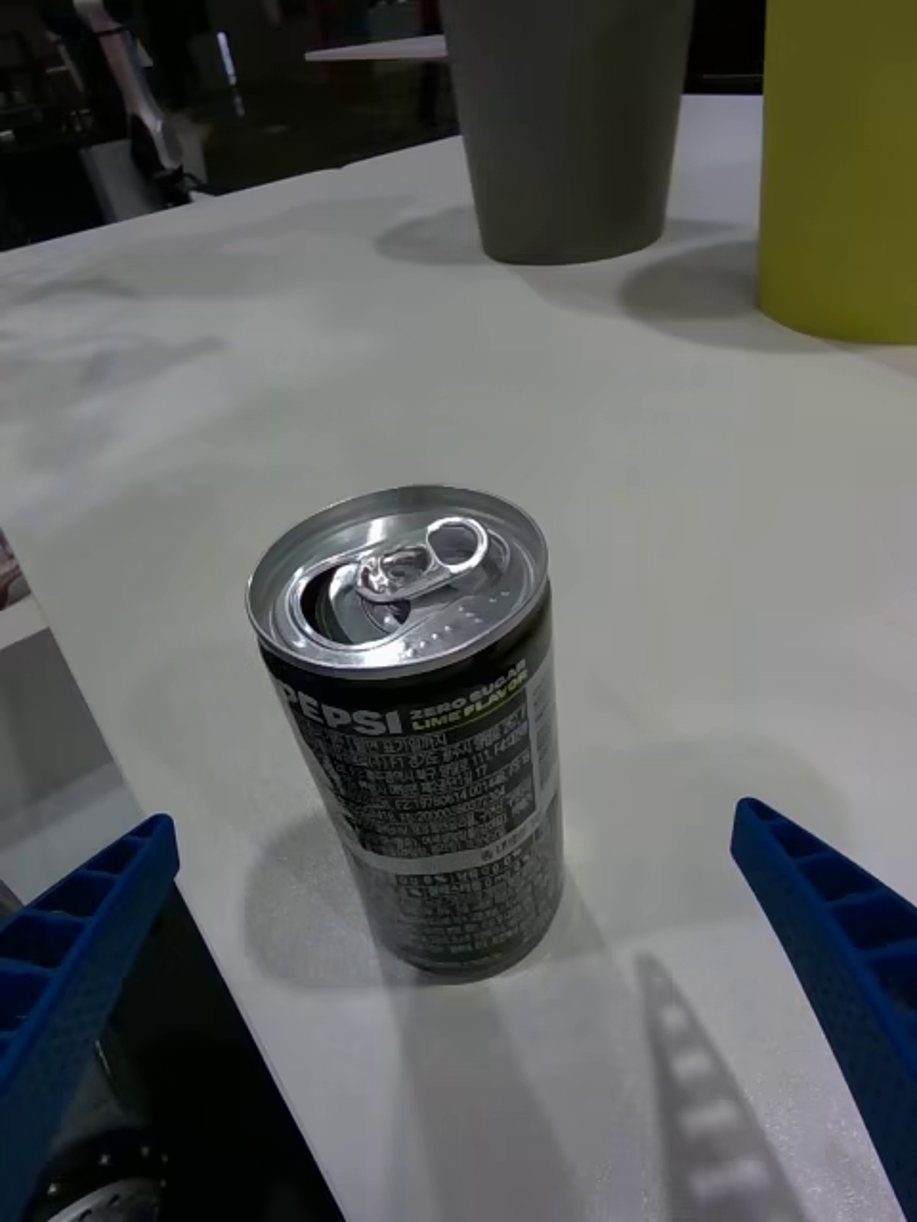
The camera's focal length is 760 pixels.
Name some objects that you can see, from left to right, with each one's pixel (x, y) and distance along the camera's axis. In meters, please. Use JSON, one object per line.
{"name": "gray bucket", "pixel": [568, 109], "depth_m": 0.518}
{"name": "yellow bucket", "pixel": [837, 258], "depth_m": 0.401}

